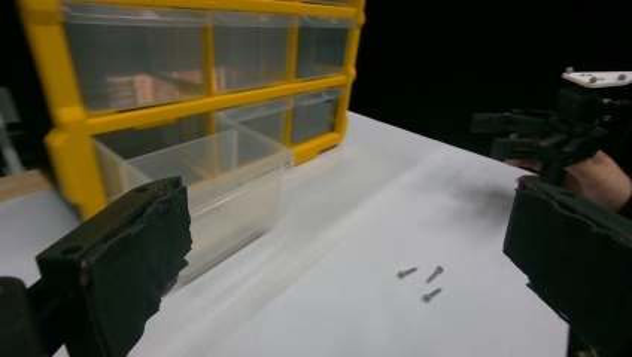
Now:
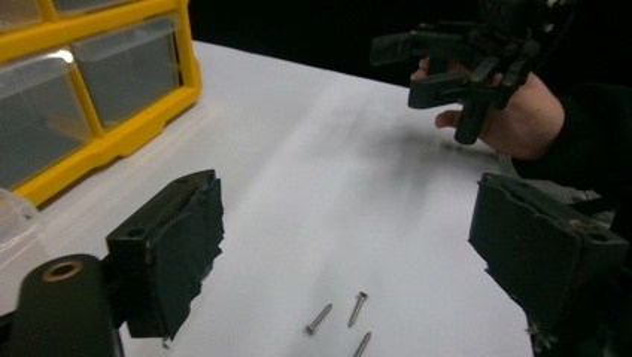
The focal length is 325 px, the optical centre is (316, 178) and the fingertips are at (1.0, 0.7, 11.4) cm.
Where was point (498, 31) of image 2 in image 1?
[572, 119]
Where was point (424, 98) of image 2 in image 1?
[502, 152]
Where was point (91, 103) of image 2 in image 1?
[290, 128]
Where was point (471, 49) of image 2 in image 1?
[549, 129]
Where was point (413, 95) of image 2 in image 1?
[497, 148]
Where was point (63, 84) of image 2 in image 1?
[282, 115]
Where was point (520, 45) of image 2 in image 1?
[589, 129]
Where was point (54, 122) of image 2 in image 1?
[268, 136]
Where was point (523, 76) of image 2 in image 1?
[589, 150]
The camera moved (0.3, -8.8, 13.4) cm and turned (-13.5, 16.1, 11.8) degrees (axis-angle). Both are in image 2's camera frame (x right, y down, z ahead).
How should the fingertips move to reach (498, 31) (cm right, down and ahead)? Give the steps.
In image 1: (572, 119)
Lens distortion: small
Without the rotation = (572, 119) rotated by (13.5, -16.1, -11.8) degrees = (440, 11)
Disparity in x = 440 - 498 = -58 px
Pixels from centre = 440 - 316 = 124 px
Depth = (focal length * move right - pixels from centre * move ahead) / disparity = (325 * 0.3 - 124 * 13.4) / (-58) = (97.5 - 1661.6) / (-58) = -1564.1 / (-58) = 27.0 cm
Right of the camera ≈ 15.4 cm
Down from the camera ≈ -12.3 cm
Offset = (right, down, depth) - fingertips = (15.4, -12.3, 27.0) - (1.0, 0.7, 11.4) = (14.4, -13.0, 15.6) cm
Between the fingers? no
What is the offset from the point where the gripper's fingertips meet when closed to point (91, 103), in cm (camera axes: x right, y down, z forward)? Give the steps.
In image 1: (290, 128)
Lens distortion: small
Without the rotation = (290, 128) rotated by (13.5, -16.1, -11.8) degrees = (168, 56)
Disparity in x = 168 - 91 = 77 px
Pixels from centre = 168 - 316 = -148 px
Depth = (focal length * move right - pixels from centre * move ahead) / disparity = (325 * 0.3 - (-148) * 13.4) / 77 = (97.5 - (-1983.2)) / 77 = 2080.7 / 77 = 27.0 cm
Right of the camera ≈ -18.9 cm
Down from the camera ≈ -6.4 cm
Offset = (right, down, depth) - fingertips = (-18.9, -6.4, 27.0) - (1.0, 0.7, 11.4) = (-19.9, -7.1, 15.6) cm
Between the fingers? no
